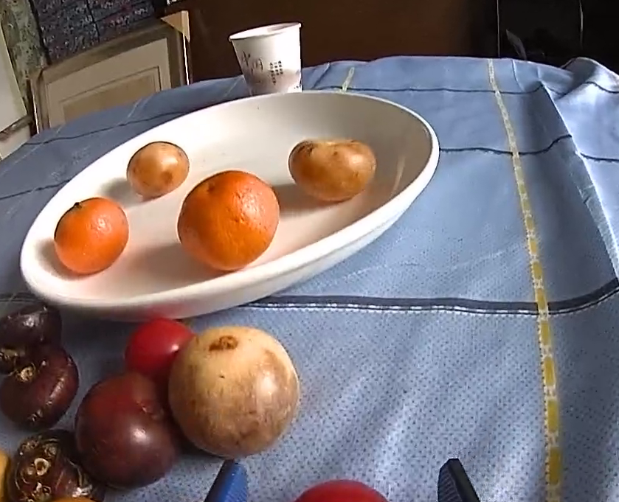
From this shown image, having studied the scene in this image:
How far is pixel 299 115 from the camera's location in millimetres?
352

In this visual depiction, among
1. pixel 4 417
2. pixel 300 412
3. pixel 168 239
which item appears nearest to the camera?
pixel 300 412

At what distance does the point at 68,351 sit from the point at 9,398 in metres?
0.05

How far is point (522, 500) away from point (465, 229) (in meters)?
0.15

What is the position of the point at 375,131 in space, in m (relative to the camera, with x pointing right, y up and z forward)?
(0.044, 0.084, 0.305)

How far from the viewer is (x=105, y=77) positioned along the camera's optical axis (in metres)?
1.30

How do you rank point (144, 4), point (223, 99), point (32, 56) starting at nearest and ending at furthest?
point (223, 99)
point (144, 4)
point (32, 56)

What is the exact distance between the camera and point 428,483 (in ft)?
0.41

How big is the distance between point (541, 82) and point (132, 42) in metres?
1.24

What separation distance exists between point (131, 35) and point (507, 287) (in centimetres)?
145.0

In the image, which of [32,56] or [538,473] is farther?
[32,56]

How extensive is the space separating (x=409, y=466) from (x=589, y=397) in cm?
6.9

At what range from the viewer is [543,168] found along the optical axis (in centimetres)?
27.3

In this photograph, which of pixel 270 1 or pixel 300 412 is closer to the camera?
pixel 300 412

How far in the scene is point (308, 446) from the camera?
0.14 metres

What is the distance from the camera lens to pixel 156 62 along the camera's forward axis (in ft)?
4.11

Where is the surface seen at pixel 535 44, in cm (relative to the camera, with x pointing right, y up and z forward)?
(54.1, 55.5, 96.5)

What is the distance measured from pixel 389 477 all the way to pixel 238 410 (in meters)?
0.05

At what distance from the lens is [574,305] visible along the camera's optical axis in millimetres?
169

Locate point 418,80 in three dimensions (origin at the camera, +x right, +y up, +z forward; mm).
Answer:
(114, 193, 469)

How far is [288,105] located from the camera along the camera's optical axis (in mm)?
357

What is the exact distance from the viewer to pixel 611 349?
140mm

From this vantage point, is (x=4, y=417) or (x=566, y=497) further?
(x=4, y=417)
